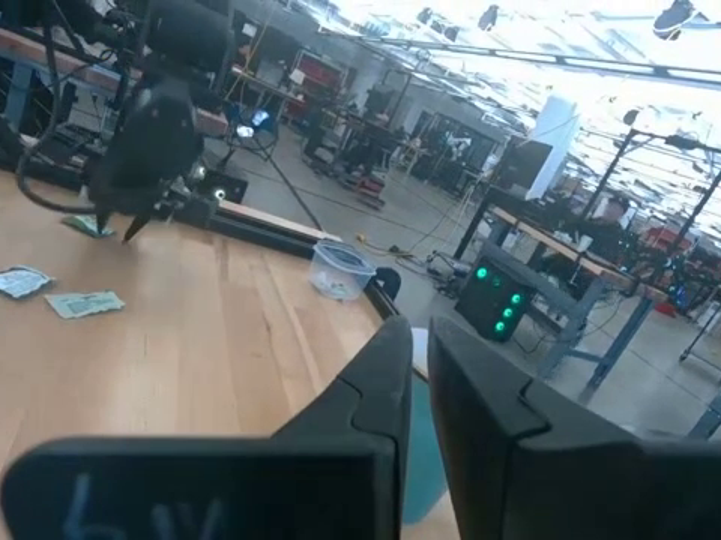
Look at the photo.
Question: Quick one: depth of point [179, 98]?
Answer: Around 41.5 centimeters.

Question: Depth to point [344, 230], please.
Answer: Approximately 410.5 centimeters.

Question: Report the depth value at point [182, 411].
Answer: Depth: 36.9 centimeters.

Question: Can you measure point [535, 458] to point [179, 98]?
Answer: Looks like 43.4 centimeters.

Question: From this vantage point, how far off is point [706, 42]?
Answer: About 387.1 centimeters.

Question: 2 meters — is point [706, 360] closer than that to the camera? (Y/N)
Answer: N

